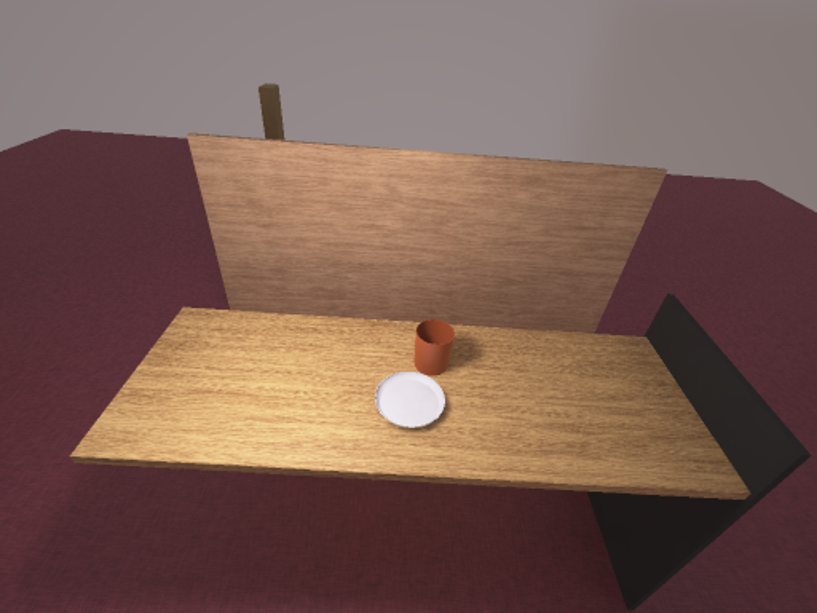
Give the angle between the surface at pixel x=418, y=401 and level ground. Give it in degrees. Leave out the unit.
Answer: 0
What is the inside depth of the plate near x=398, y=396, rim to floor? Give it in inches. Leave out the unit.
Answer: 0.7
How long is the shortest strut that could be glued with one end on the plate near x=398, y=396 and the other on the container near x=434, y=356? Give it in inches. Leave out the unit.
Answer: 0.9
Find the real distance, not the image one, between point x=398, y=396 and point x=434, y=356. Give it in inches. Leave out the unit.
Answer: 5.8
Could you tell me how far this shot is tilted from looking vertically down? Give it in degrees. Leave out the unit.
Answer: 53
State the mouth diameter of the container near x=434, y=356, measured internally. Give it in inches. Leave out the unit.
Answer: 4.2
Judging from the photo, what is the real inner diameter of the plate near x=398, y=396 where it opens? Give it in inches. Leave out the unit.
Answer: 7.2
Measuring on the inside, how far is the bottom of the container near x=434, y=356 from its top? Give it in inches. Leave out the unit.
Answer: 4.7
